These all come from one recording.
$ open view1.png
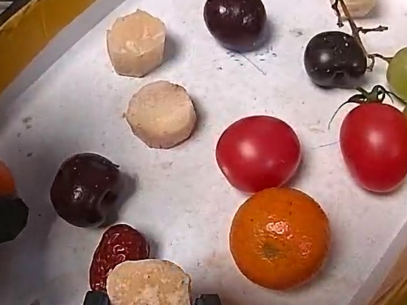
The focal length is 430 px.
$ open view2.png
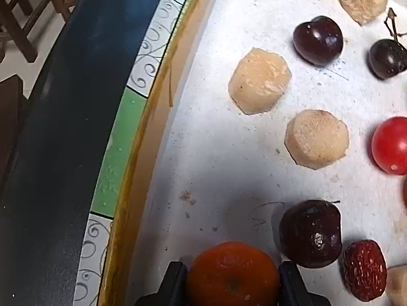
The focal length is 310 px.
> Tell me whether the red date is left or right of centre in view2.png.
right
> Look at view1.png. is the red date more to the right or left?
left
